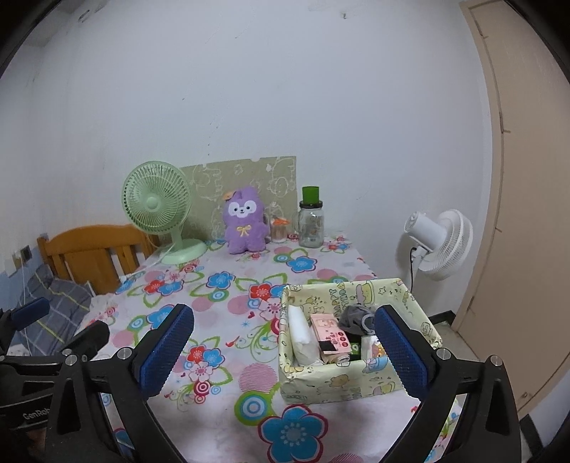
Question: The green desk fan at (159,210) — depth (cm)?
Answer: Around 52.7 cm.

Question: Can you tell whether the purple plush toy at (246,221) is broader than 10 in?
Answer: No.

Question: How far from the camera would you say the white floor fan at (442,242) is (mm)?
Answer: Around 646 mm.

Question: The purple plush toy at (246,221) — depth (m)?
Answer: Around 0.669 m.

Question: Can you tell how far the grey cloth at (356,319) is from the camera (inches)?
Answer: Around 10.9 in.

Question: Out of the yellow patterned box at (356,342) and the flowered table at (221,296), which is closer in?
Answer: The yellow patterned box.

